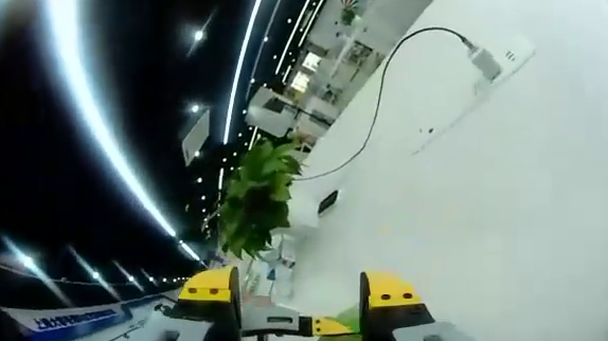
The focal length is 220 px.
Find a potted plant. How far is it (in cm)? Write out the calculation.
Pixel: (260, 196)
Opposite edges: (225, 191), (287, 203)
Size in the image = √((287 - 225)² + (203 - 191)²) = 63 px
True size ≈ 17.6 cm
Distance from the camera = focal length × true size / size in the image = 220 × 17.6 / 63 = 61.5 cm
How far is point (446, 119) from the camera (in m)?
0.324
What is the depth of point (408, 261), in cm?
27.1
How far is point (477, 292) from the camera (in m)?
0.147
